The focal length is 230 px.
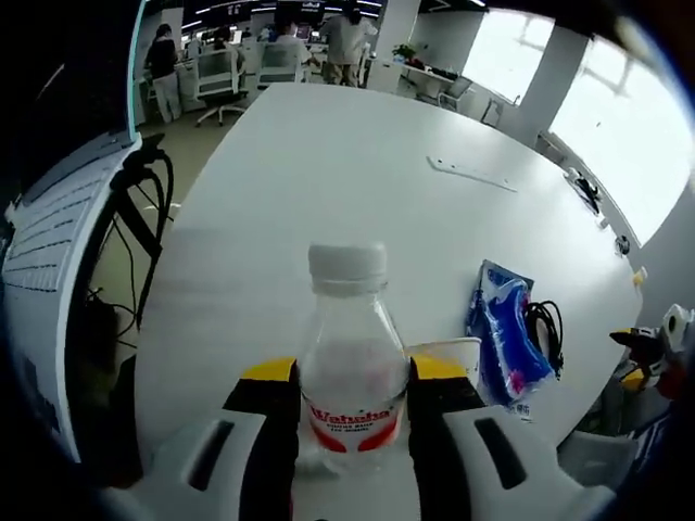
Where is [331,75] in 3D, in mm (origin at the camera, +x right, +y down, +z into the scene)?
(-271, -2215, 2098)

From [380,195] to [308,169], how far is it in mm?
125

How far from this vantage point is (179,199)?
3.977 ft

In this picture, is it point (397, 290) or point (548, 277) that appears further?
point (548, 277)

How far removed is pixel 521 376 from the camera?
7.22 inches

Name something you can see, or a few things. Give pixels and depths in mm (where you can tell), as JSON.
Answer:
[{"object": "thin pale strip", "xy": [469, 174], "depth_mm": 461}, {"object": "clear plastic water bottle", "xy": [350, 369]}, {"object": "blue plastic packet", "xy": [502, 337], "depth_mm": 209}, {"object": "small white paper cup", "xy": [454, 353], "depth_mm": 155}, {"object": "coiled black cable", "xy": [546, 323]}, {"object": "white bench", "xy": [326, 174], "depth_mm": 349}]

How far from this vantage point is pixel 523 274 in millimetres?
311

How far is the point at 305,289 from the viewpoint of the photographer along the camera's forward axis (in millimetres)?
234

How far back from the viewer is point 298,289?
0.232 metres

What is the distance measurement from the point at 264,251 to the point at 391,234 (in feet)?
0.530

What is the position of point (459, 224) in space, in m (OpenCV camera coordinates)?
(0.172, -0.057, 0.342)

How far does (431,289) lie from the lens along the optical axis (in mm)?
262

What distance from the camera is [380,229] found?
0.301m

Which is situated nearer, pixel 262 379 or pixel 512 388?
pixel 262 379

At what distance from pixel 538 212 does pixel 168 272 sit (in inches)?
30.52

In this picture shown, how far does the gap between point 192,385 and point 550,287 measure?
54.8 cm

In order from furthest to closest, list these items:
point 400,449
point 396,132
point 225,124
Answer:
point 225,124
point 396,132
point 400,449

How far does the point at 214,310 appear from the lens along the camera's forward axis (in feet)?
0.653
